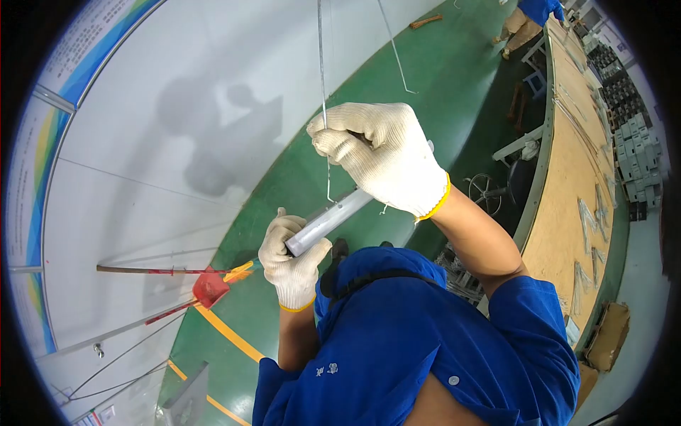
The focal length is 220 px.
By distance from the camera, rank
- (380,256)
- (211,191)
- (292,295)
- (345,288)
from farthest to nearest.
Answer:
(211,191) > (380,256) > (345,288) > (292,295)

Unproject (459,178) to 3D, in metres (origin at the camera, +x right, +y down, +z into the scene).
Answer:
(0.859, -0.341, 1.404)

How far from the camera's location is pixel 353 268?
521 mm

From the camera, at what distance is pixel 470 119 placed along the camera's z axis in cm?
136.7

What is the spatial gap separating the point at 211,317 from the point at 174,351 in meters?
0.674

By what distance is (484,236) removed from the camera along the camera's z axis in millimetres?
222

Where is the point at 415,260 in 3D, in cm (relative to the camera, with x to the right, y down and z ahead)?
(17.5, 8.2, 49.5)

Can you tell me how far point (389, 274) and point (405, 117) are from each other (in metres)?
0.351

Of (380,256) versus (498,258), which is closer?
(498,258)

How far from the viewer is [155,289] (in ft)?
2.662

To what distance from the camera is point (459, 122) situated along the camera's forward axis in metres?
1.398

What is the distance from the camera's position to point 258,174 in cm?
127.7

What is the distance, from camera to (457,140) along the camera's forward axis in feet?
4.668

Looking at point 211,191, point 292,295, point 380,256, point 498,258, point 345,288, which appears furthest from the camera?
point 211,191

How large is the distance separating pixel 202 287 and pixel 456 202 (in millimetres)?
1661

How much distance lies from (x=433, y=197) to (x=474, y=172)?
5.009 ft

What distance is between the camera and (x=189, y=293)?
1217mm

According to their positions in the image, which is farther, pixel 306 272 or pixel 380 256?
pixel 380 256

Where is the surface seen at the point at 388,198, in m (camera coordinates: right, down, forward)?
(0.040, -0.024, 0.184)

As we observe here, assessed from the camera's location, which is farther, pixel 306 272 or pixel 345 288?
pixel 345 288

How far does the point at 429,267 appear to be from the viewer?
0.501m

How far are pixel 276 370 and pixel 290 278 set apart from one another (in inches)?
7.47

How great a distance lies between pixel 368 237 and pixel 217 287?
1.125 meters
